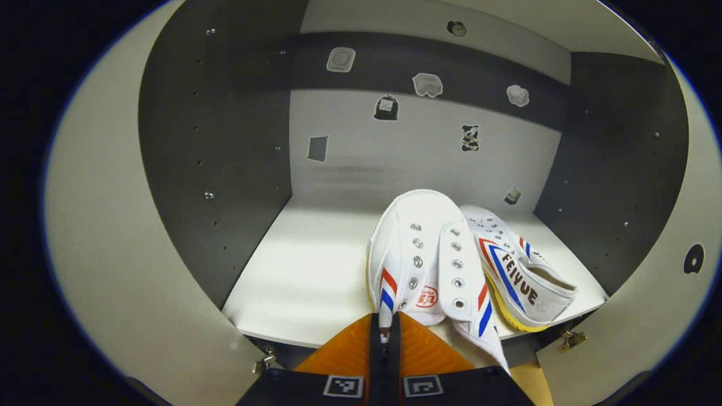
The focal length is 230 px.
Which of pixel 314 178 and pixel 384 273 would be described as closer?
pixel 384 273

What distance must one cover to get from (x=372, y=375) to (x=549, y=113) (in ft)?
1.613

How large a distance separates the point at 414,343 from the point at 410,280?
6.3cm

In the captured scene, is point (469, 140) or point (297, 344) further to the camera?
point (469, 140)

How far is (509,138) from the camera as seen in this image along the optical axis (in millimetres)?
324

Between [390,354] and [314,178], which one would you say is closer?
[390,354]

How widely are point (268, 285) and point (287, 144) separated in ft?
0.808

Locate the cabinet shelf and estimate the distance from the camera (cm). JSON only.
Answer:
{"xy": [298, 285], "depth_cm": 21.8}

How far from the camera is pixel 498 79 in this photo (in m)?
0.272

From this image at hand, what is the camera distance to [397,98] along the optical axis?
1.010 ft

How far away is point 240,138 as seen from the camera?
203mm

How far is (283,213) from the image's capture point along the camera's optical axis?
0.349 metres

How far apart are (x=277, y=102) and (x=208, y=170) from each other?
17.1 cm

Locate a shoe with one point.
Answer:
(426,263)

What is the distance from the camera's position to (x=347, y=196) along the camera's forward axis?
0.396 metres

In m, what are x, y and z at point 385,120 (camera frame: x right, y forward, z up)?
(0.035, 0.327, 0.144)

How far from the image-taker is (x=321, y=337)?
0.524 feet

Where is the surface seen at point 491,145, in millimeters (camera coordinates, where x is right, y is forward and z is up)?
(221, 333, 115)

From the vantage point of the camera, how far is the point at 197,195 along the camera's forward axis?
14.8 cm
